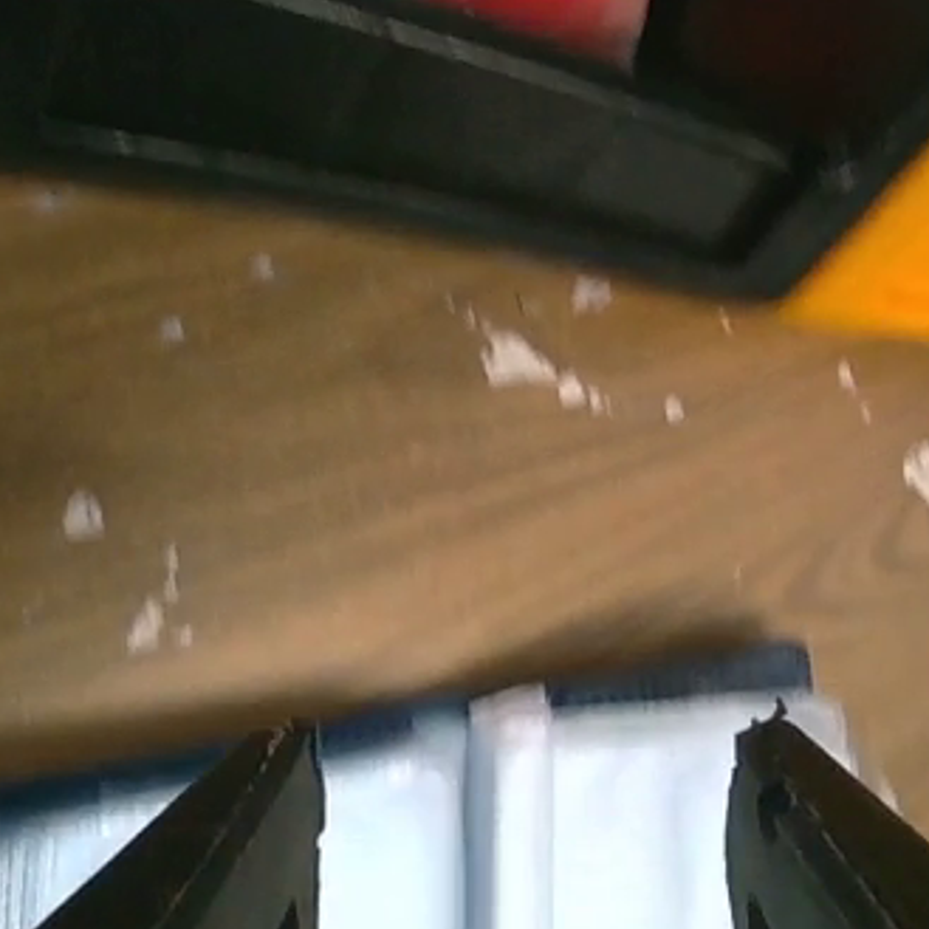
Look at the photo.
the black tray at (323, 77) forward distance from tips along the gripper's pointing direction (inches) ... 1.5
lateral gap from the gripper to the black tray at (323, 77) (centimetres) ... 1.9 to the left
